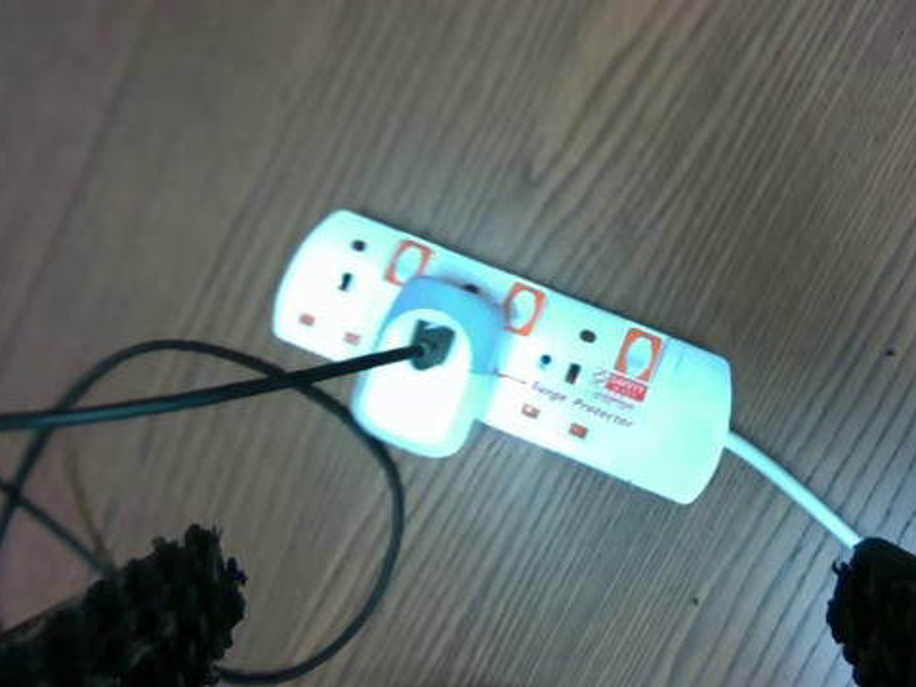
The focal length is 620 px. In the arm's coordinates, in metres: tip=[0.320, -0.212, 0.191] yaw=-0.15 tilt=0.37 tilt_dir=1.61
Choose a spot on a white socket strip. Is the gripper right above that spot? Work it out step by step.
White socket strip: at (607, 392)
Spot straight below the gripper: (582, 397)
Gap right in the image: about 0.011 m
Gap up in the image: about 0.003 m
Image right, in the arm's axes = (cos(yaw), sin(yaw)) = (cos(-0.15), sin(-0.15)) = (0.989, -0.149)
Image up, in the arm's axes = (-sin(yaw), cos(yaw)) = (0.149, 0.989)
Move = gap right * image right + gap up * image up = 0.011 * (0.989, -0.149) + 0.003 * (0.149, 0.989) = (0.011, 0.001) m
New position = tip + move = (0.320, -0.212) + (0.011, 0.001) = (0.331, -0.211) m
Distance to move = sqrt(0.011^2 + 0.001^2) = 0.011 m
Lined up (within 0.02 m)? 0.011 < 0.02, so yes
